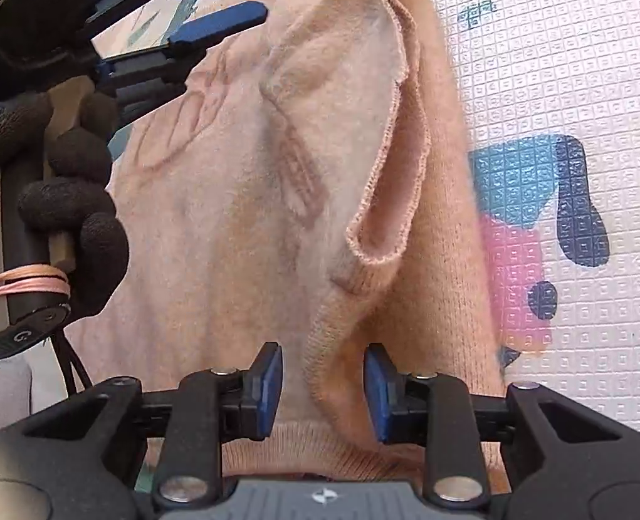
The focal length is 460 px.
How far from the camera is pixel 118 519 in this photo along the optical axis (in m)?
0.049

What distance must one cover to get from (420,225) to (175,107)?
1.054 ft

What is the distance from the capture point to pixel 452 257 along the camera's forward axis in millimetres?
173

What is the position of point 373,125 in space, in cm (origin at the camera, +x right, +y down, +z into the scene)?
(2.5, -6.2, 20.9)

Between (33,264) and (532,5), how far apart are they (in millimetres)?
272

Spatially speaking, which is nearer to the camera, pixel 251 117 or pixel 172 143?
pixel 251 117

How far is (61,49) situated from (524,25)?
0.762 ft

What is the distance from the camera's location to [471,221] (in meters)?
0.181

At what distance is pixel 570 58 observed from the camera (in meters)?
0.186

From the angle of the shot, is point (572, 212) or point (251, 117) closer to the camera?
point (572, 212)

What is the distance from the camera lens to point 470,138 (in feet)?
0.693

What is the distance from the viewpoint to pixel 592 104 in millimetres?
173

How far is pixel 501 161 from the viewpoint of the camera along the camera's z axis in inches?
7.75

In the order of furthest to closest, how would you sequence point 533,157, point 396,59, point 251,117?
point 251,117, point 396,59, point 533,157

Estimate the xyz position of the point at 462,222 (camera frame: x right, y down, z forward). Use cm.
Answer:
(5.7, -1.5, 18.0)

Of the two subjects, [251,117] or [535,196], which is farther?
[251,117]

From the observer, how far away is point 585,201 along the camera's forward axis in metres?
0.165

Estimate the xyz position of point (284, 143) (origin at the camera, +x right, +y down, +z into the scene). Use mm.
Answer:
(-19, -64, 250)

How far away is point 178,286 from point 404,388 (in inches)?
9.42

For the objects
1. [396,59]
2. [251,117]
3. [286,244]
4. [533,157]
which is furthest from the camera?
[251,117]

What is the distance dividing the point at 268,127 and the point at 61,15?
0.150m

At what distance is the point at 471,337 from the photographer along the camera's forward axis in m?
0.160

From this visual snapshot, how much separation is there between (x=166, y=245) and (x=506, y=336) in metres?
0.256
